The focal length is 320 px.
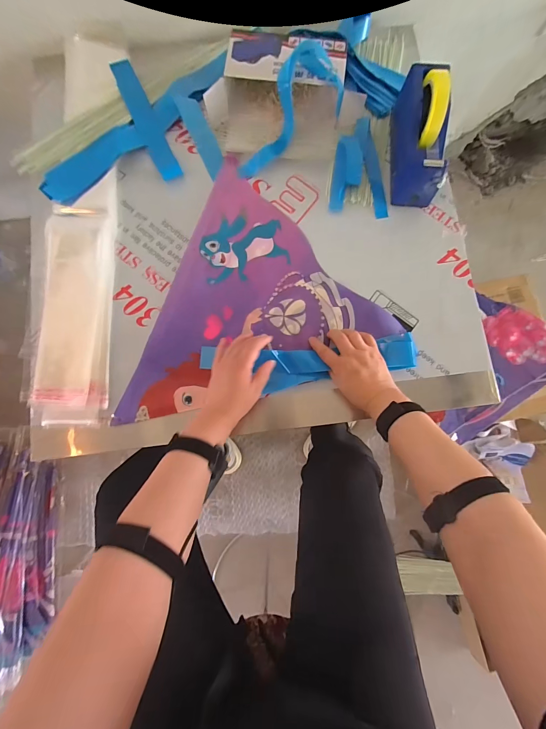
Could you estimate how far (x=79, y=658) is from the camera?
21.9 centimetres

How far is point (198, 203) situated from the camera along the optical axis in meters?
0.60

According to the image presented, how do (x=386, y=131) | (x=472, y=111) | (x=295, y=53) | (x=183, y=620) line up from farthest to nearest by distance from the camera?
1. (x=472, y=111)
2. (x=386, y=131)
3. (x=295, y=53)
4. (x=183, y=620)

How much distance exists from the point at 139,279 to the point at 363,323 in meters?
0.41

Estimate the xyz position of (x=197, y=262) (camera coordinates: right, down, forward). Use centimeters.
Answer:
(-13.4, -18.2, 56.6)

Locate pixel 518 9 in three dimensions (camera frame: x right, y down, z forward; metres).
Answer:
(0.581, -0.839, 0.754)

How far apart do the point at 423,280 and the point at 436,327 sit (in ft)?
0.31

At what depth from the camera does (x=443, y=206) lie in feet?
1.95

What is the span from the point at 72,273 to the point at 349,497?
59.1 centimetres

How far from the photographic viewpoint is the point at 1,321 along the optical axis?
1021 mm

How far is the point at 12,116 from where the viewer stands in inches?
36.56

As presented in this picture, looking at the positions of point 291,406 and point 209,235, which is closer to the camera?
point 209,235

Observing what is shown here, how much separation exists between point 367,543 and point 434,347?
0.34 meters

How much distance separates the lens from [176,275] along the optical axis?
22.05 inches

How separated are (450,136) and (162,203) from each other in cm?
95.8

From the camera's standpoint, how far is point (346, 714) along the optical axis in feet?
1.21

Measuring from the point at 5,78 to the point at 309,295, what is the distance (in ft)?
3.60

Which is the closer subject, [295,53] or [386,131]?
[295,53]

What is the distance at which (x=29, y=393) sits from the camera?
0.54 m

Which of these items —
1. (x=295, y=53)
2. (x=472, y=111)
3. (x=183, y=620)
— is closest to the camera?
(x=183, y=620)

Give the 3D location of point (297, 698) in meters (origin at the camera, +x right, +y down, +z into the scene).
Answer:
(0.031, 0.419, 0.401)

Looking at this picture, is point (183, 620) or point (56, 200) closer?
point (183, 620)

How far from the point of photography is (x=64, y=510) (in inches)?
36.12
